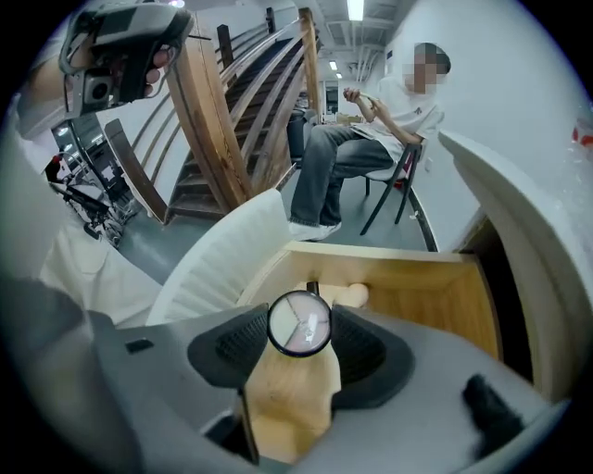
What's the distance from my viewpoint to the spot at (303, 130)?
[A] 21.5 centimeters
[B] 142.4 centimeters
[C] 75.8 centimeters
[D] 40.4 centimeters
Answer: [B] 142.4 centimeters
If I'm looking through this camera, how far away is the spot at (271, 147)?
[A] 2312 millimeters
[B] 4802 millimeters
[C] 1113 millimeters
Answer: [C] 1113 millimeters
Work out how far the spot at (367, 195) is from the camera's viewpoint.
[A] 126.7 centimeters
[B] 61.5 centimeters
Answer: [A] 126.7 centimeters
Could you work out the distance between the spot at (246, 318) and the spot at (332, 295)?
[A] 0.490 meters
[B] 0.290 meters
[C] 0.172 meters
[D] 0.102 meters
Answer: [C] 0.172 meters
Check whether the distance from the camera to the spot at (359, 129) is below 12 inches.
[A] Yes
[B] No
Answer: [B] No
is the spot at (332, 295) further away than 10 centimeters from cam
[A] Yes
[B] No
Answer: [A] Yes
